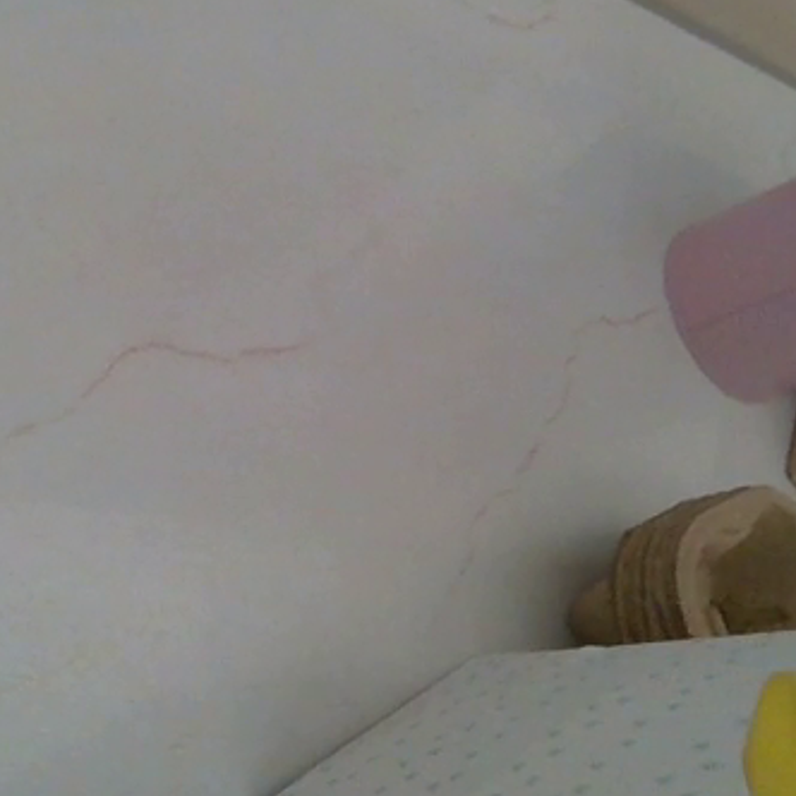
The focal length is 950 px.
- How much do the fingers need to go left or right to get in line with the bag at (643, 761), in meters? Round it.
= right 0.08
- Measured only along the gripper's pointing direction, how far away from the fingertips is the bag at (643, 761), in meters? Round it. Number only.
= 0.08
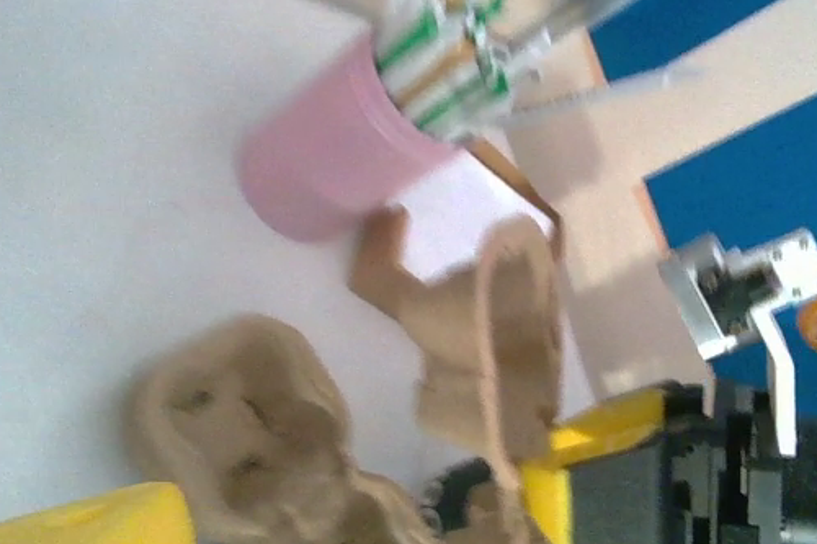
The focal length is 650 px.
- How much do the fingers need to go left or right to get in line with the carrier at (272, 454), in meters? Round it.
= left 0.13
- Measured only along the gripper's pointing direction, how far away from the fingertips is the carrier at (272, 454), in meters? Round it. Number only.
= 0.22
